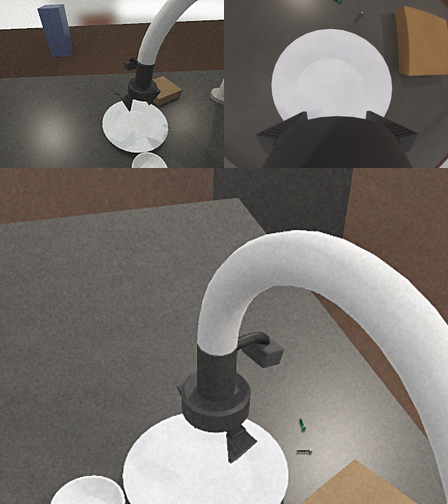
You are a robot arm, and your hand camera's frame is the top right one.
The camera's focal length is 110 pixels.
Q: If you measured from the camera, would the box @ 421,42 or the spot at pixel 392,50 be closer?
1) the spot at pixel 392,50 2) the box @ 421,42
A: 2) the box @ 421,42
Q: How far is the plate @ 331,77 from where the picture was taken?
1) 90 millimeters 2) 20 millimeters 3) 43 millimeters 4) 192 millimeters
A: 4) 192 millimeters
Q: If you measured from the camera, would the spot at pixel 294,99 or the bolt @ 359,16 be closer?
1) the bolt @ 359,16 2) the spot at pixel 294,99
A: 1) the bolt @ 359,16
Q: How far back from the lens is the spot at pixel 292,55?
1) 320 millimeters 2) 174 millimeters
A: 2) 174 millimeters
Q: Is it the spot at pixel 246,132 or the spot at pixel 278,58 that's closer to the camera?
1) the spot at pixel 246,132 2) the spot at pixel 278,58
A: 2) the spot at pixel 278,58
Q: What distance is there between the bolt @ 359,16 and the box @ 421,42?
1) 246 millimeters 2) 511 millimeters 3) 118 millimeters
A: 3) 118 millimeters
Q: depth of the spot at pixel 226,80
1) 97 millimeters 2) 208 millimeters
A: 2) 208 millimeters
